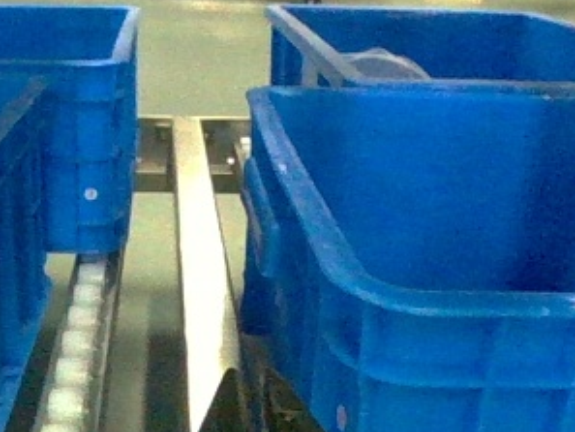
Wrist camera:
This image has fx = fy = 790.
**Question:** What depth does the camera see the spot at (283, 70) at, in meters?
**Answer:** 0.957 meters

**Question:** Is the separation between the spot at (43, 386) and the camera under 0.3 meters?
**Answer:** No

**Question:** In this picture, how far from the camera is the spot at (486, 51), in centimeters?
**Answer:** 107.4 centimeters

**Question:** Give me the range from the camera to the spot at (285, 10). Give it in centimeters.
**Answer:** 103.0 centimeters

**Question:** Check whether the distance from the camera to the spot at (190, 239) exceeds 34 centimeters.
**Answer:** Yes

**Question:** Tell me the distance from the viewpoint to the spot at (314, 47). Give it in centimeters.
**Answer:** 73.5 centimeters

